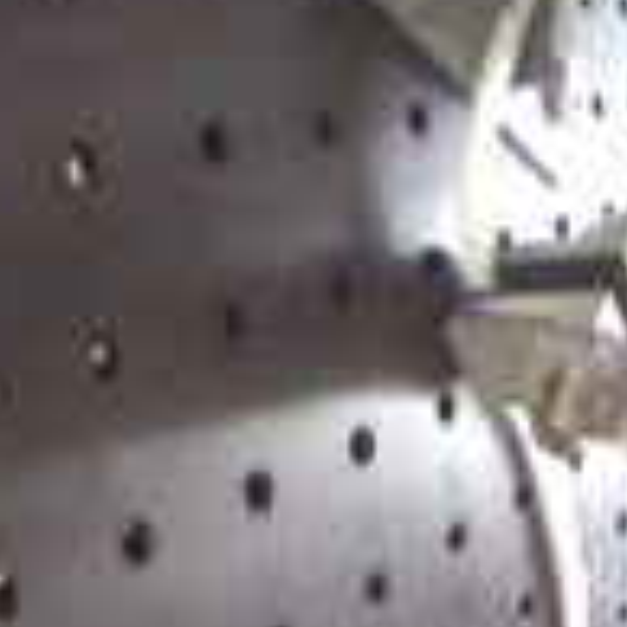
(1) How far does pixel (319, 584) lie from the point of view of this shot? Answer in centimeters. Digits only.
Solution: 13.3
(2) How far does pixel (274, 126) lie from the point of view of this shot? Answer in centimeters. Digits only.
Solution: 12.6
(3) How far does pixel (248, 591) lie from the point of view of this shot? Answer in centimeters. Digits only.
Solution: 12.4
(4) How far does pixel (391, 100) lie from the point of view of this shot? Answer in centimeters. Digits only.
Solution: 14.1
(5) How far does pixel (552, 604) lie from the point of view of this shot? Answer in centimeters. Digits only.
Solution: 17.6
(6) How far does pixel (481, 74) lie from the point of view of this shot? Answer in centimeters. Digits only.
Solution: 13.7
